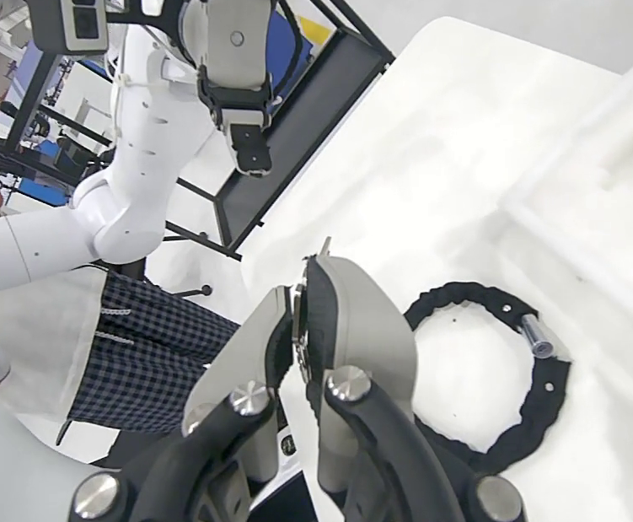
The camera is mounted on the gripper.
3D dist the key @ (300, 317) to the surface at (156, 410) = 93.6 centimetres.
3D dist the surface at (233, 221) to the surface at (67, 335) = 56.5 centimetres.
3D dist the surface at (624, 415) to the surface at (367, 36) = 101.9 centimetres.
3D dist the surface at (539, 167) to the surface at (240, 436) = 44.7 centimetres.
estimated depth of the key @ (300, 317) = 11.9 centimetres.
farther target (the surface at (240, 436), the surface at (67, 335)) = The surface at (67, 335).
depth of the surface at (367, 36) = 105.0 centimetres.
